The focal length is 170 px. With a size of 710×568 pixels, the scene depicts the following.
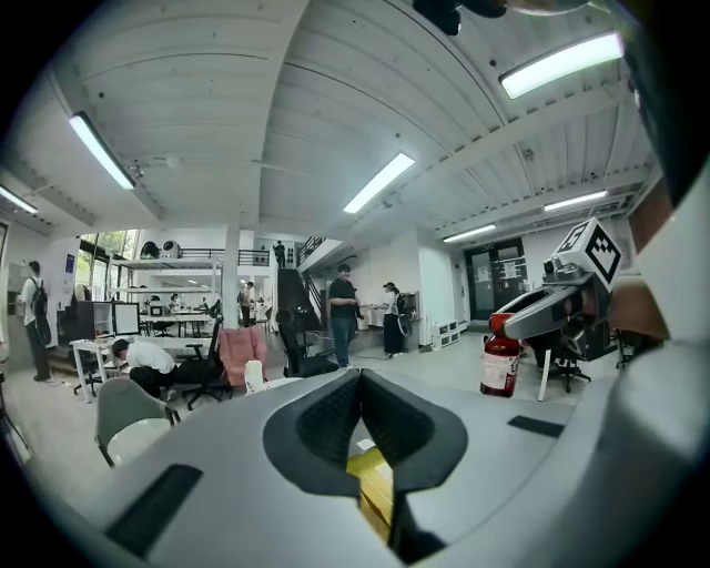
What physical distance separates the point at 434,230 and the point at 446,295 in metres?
1.711

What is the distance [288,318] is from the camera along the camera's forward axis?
5.487ft

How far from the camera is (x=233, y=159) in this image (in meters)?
1.402

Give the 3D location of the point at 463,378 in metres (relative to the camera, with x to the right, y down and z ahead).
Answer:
(1.530, 1.358, 2.032)

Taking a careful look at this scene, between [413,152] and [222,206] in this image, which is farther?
[222,206]

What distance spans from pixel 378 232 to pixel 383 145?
8.398 ft

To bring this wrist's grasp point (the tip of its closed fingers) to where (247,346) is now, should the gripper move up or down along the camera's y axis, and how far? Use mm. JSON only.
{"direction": "down", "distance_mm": 831}

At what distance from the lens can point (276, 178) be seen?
1.927m

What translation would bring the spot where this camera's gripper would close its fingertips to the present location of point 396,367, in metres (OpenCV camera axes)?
(0.669, 1.396, 2.648)

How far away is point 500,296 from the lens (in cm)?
406.9

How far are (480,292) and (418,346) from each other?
2.912 metres

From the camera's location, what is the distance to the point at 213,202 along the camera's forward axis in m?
2.114

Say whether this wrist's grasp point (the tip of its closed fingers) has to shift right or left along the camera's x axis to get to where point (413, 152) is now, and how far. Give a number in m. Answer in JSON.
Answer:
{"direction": "right", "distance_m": 0.638}

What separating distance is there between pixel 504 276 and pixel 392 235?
3.546 meters

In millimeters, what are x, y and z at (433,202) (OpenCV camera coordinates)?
(1356, -1518, 2708)

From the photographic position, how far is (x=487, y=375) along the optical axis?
6.17 inches

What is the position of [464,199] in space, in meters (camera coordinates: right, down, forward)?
(1.894, -1.559, 2.512)

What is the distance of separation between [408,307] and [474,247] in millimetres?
3184

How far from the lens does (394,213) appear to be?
3136mm

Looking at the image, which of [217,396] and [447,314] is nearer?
[217,396]

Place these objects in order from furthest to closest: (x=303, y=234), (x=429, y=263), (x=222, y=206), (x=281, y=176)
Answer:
(x=429, y=263)
(x=303, y=234)
(x=222, y=206)
(x=281, y=176)

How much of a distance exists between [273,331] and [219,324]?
326.2cm

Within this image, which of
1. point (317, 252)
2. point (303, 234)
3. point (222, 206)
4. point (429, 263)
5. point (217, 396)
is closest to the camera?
point (217, 396)

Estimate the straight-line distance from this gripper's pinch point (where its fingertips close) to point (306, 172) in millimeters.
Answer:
2160

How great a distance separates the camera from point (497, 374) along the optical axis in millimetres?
147

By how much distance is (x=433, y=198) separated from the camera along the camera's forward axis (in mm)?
2571

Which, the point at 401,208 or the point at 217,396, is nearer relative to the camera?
the point at 217,396
